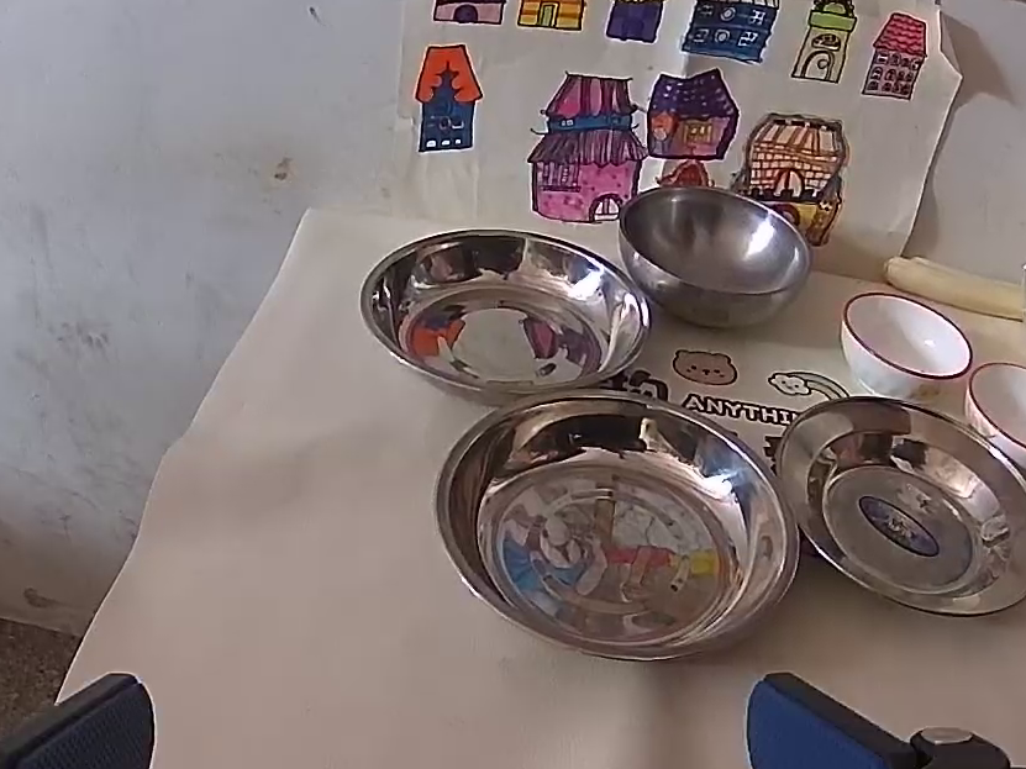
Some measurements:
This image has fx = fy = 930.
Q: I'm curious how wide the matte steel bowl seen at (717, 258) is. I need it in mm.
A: 123 mm
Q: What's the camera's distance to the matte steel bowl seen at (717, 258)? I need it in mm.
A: 584 mm
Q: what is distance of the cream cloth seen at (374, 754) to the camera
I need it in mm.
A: 353 mm
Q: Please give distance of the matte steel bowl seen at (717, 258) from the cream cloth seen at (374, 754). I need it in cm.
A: 40 cm
